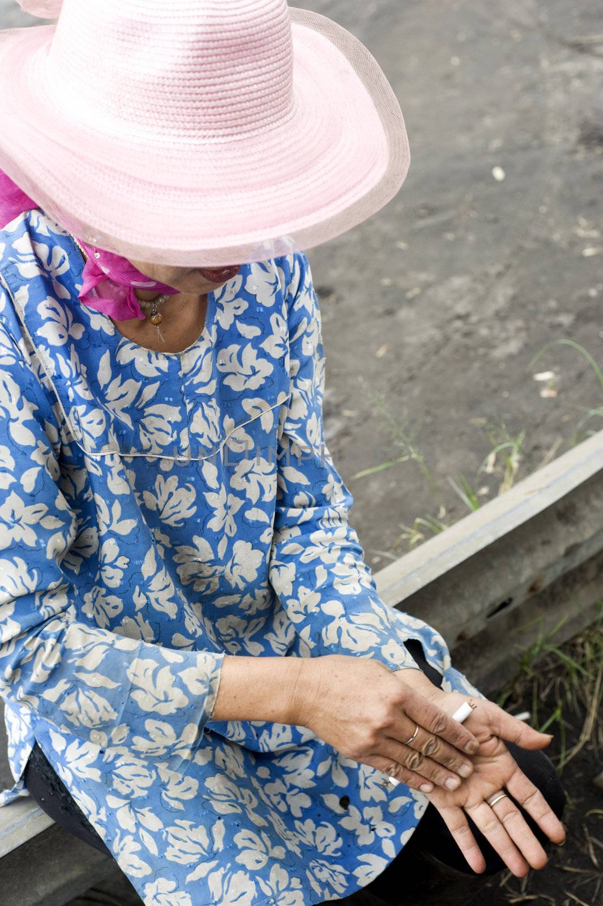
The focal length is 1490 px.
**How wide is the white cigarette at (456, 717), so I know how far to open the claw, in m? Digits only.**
0.008

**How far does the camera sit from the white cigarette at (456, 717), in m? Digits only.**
1.091

